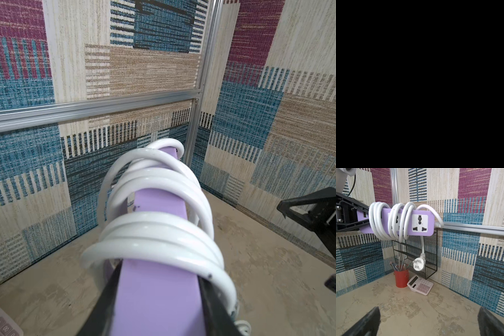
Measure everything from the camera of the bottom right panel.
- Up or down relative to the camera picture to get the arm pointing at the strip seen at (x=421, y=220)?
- up
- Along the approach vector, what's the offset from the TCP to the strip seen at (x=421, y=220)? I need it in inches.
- around 6.4 in
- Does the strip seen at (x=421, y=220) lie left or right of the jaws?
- left
